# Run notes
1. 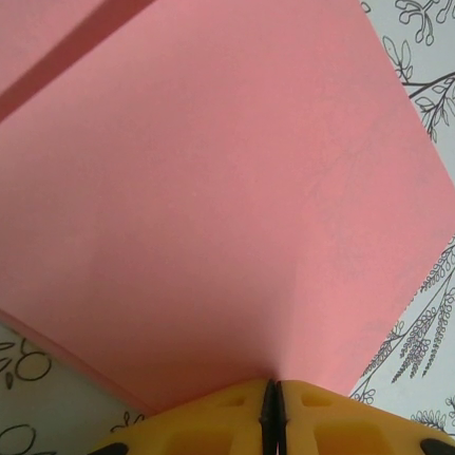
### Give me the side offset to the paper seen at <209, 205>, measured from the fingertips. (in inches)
0.5 inches left.

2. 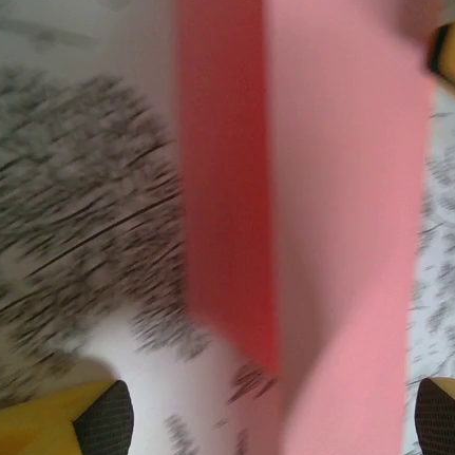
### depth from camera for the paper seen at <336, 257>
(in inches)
About 5.4 inches.

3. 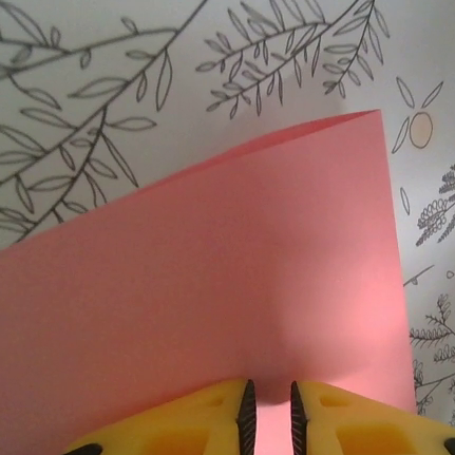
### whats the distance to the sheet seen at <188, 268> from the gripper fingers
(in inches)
About 1.5 inches.

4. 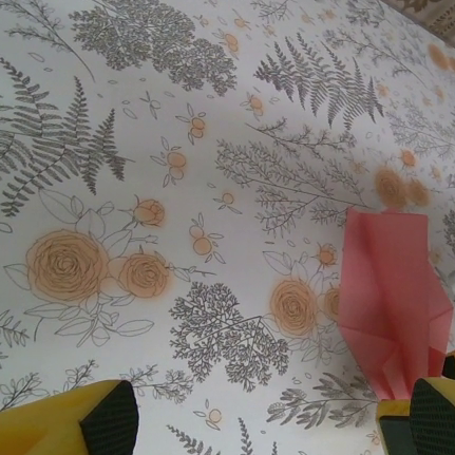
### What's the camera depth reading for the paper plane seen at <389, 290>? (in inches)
About 12.4 inches.

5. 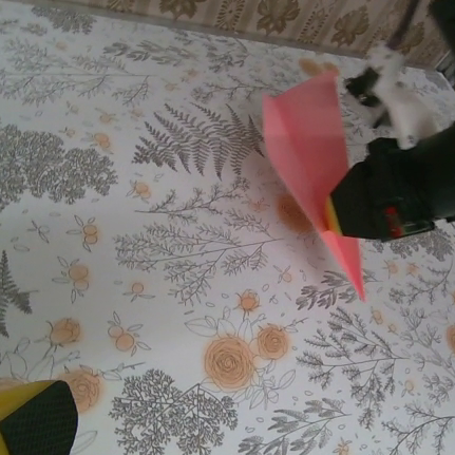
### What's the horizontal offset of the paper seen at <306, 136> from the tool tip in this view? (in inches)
1.3 inches right.

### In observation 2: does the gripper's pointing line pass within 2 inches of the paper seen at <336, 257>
Yes.

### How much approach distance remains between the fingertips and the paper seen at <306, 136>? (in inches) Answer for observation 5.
About 11.8 inches.

